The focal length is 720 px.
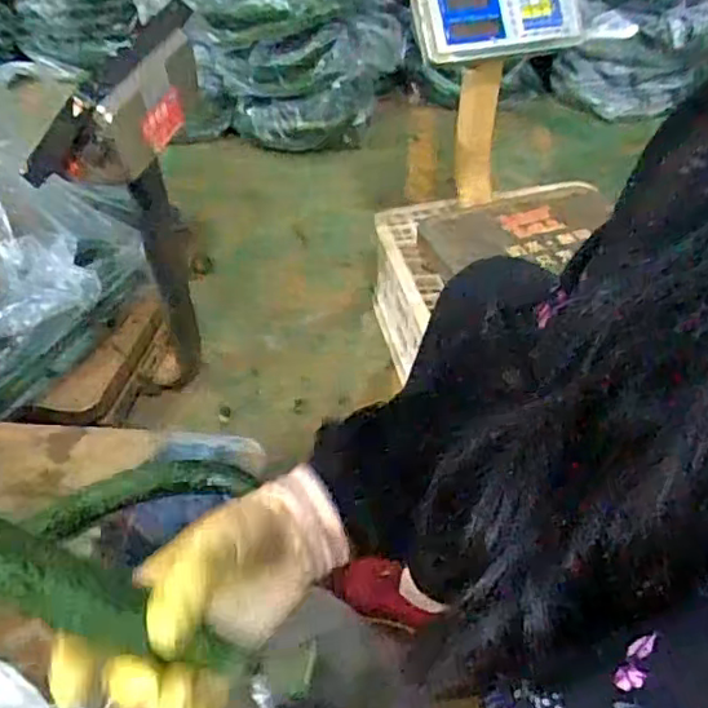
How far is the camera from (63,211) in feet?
3.520

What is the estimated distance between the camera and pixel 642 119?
5.814 feet

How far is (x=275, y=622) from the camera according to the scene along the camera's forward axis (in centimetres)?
40.5

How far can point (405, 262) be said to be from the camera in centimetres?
111.2

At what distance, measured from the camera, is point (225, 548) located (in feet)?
1.240

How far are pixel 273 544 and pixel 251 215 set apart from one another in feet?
3.915

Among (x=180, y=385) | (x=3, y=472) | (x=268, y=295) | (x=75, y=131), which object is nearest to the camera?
(x=75, y=131)

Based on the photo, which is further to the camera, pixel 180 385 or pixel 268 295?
pixel 268 295

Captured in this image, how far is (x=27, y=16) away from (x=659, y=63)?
1744mm

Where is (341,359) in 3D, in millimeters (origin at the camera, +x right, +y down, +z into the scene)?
(-21, 11, 1231)

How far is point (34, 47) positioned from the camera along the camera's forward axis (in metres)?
2.113

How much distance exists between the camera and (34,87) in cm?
217.2

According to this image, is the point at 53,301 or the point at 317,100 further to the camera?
the point at 317,100

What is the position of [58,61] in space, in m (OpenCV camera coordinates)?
(-0.870, -0.861, 2.143)

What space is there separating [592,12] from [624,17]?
3.21 inches

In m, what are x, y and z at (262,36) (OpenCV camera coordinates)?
(-0.214, -0.743, 1.699)

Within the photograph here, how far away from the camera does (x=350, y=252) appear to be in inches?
57.73

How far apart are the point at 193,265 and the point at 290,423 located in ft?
1.516

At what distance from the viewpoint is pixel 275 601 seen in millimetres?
402

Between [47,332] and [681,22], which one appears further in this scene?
[681,22]

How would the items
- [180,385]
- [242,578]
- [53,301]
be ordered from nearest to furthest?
[242,578] < [53,301] < [180,385]

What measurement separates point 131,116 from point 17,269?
0.355m

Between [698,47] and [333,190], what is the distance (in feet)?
3.253
